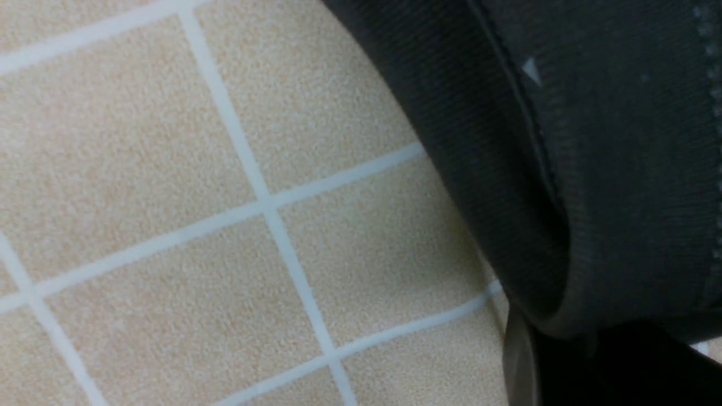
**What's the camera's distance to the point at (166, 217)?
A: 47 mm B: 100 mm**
B: 100 mm

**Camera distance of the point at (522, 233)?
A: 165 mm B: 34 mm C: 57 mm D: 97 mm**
D: 97 mm

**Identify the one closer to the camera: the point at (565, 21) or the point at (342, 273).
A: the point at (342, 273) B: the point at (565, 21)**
B: the point at (565, 21)

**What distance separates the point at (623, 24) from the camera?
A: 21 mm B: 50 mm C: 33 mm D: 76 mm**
D: 76 mm

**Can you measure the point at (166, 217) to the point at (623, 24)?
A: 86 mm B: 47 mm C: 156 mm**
A: 86 mm

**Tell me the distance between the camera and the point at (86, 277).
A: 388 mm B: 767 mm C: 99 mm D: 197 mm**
C: 99 mm

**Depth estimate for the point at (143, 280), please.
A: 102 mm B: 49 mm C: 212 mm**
A: 102 mm

